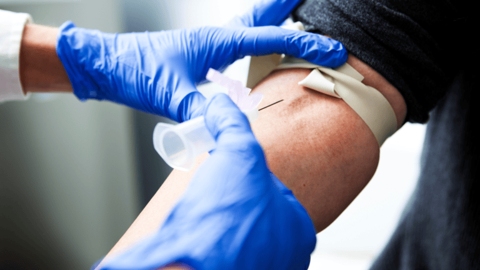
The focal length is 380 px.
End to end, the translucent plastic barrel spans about fifty-nine millimetres.
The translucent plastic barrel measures twenty-four millimetres across.
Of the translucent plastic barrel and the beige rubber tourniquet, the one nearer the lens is the translucent plastic barrel.
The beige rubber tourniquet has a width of twenty-four millimetres.
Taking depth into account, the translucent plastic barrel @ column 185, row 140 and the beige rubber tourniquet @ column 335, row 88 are one hundred twelve millimetres apart.
